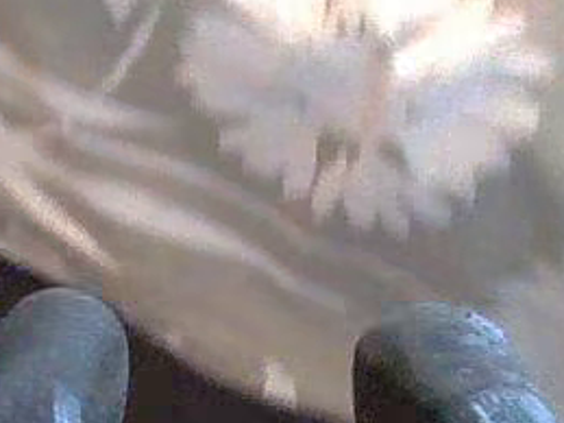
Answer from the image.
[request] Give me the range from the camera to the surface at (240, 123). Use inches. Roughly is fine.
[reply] 11 in
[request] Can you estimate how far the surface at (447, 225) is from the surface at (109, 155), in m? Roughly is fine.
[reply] 0.12 m
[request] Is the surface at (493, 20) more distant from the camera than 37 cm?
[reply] nope
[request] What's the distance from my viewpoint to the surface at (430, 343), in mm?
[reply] 89 mm
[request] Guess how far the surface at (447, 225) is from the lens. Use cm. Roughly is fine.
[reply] 28 cm
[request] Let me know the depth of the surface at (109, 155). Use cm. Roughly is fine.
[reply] 32 cm
